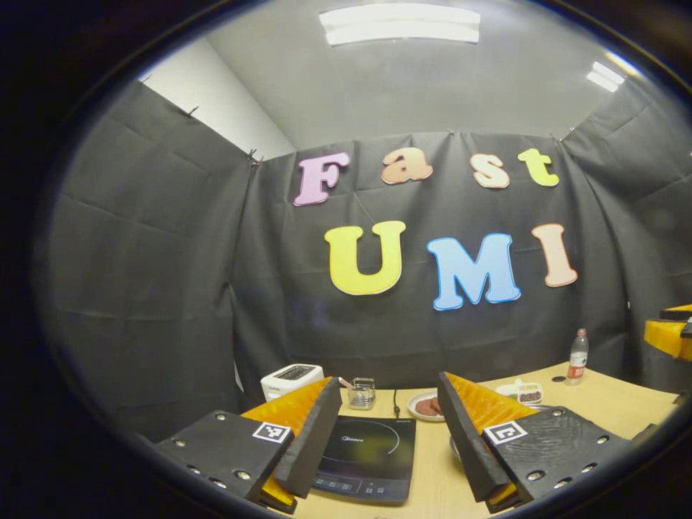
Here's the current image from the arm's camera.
**How much distance separates the camera from pixel [280, 144]? A rough figure will do. Reply in plain English.**
That's 2473 millimeters.

**Find which of pixel [288, 378] and pixel [220, 207] lies farther from the camera. Reply in plain English.**
Pixel [220, 207], by depth.

**Which is farther out, pixel [481, 288] or pixel [256, 298]? Reply in plain English.**
That would be pixel [256, 298].

**Which of pixel [437, 288] and pixel [258, 282] is at the greater distance from the camera? Reply in plain English.**
Pixel [258, 282] sits farther back.

**Pixel [437, 288] from pixel [220, 207], distance? A rough figure will do. Reply in plain English.**
Straight line: 1187 millimeters.

**For the log: distance between pixel [481, 288] and pixel [258, 282]? A rough figure will do. Reply in plain English.**
Estimated: 1026 millimeters.

**If you stretched a string from pixel [288, 378] straight to pixel [256, 298], how long would it be? A rough figure will do. Reply in plain English.**
It comes to 553 millimeters.

